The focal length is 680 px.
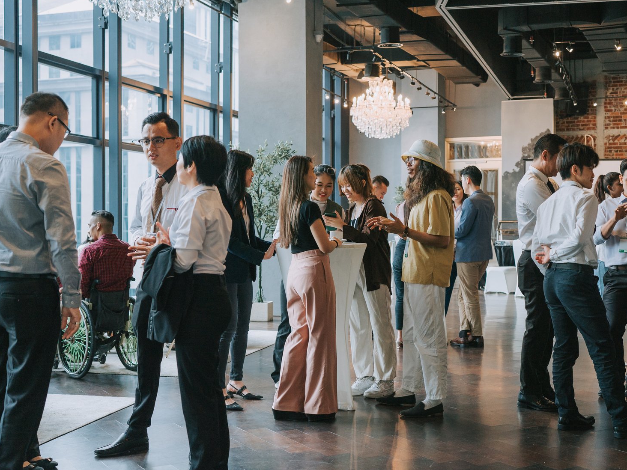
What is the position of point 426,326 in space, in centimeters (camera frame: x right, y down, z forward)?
(70, 56, 417)

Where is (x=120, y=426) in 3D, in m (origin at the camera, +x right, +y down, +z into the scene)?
(-1.15, 1.14, 4.19)

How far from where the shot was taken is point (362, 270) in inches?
187

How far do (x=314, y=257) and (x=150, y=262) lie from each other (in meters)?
1.28

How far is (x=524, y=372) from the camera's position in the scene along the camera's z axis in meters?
4.49

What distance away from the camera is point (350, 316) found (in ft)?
16.2

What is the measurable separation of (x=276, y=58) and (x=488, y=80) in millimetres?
8851

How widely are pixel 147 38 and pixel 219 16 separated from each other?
6.76ft

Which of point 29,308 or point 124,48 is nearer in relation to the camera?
point 29,308

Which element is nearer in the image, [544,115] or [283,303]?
[283,303]

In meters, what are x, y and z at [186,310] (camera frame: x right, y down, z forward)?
(-0.54, 0.33, 2.98)

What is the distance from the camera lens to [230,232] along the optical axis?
3.18 metres

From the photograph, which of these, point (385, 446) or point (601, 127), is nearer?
point (385, 446)

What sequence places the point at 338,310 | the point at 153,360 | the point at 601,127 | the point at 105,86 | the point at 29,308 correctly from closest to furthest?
the point at 29,308
the point at 153,360
the point at 338,310
the point at 105,86
the point at 601,127

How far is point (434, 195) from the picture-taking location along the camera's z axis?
13.9ft

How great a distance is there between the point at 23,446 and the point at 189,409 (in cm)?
68

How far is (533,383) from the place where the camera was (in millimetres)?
4476

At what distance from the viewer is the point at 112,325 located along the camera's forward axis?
5.51 m

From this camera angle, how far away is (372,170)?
57.0 feet

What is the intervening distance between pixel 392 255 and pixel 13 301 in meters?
6.38

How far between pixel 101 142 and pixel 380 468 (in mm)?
7045

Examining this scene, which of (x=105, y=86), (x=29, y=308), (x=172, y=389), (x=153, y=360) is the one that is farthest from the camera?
(x=105, y=86)

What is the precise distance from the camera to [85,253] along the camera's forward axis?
5.46 metres
